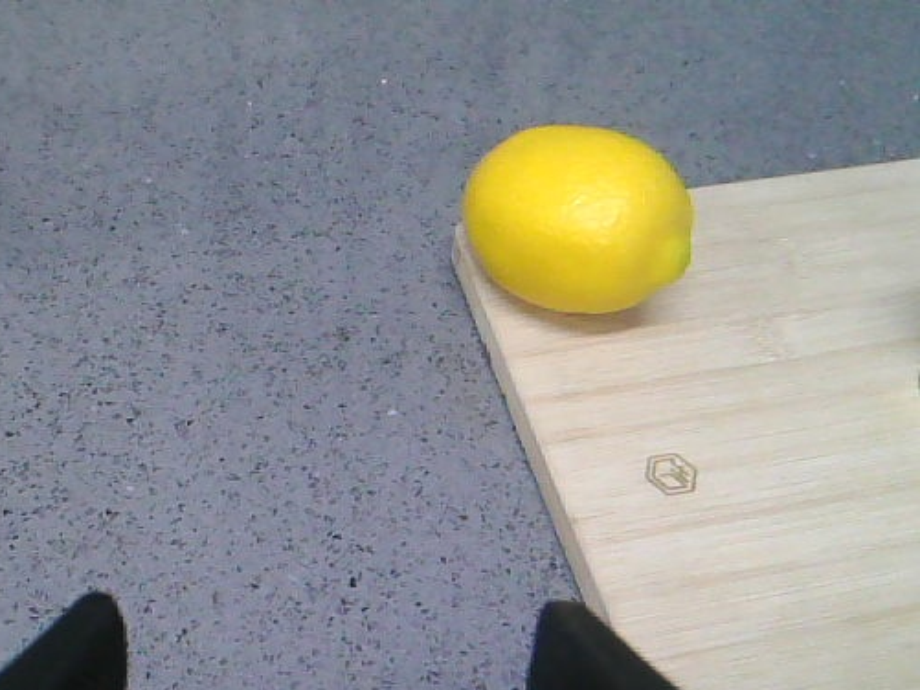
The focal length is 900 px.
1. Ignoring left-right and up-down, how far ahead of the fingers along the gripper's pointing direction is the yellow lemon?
Along where the gripper points, the separation between its tips and the yellow lemon is 0.212 metres.
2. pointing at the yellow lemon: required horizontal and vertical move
The sideways and vertical offset from the gripper's axis to the yellow lemon is 0.085 metres to the right and 0.026 metres up.
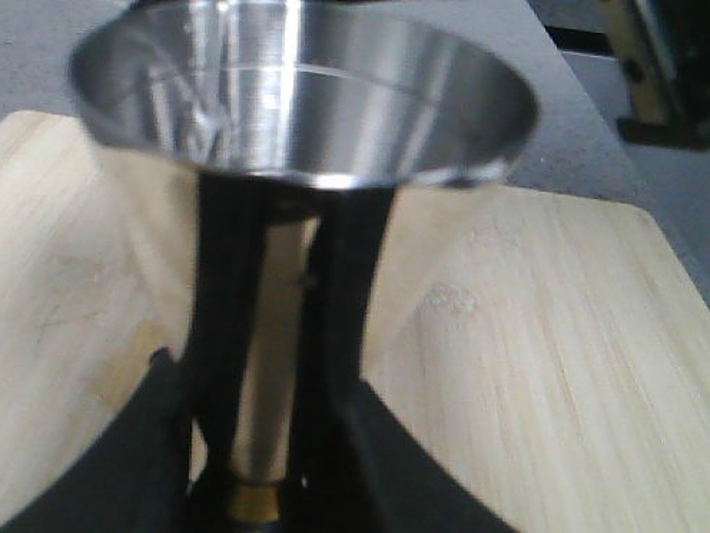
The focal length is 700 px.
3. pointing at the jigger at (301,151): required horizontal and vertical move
The sideways and vertical offset from the gripper's axis to the jigger is 0.006 metres to the right and 0.047 metres up.
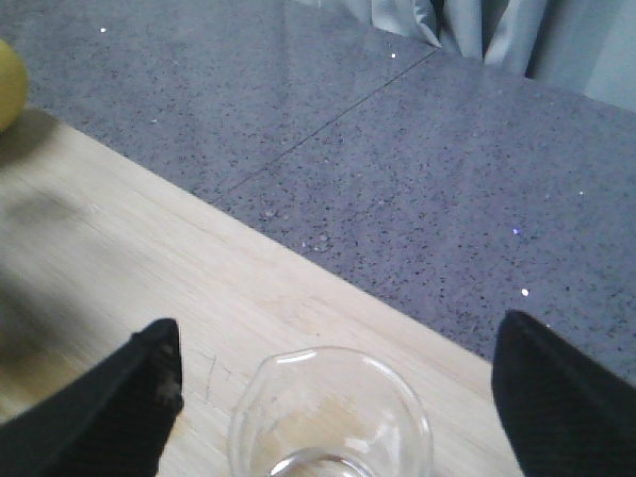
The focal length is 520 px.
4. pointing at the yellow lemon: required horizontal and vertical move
The sideways and vertical offset from the gripper's axis to the yellow lemon is 0.179 metres to the left and 0.041 metres up.
